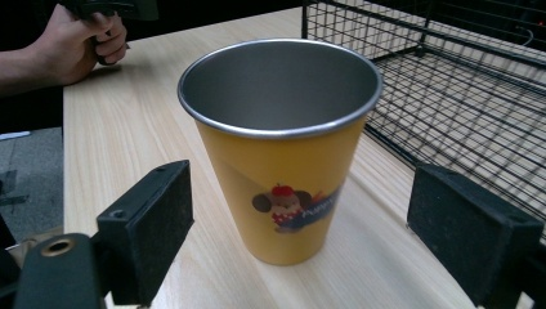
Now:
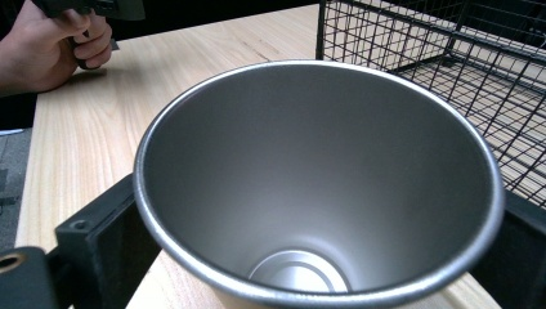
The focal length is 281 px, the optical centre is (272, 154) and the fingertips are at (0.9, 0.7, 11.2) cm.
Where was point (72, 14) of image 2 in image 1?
[99, 16]
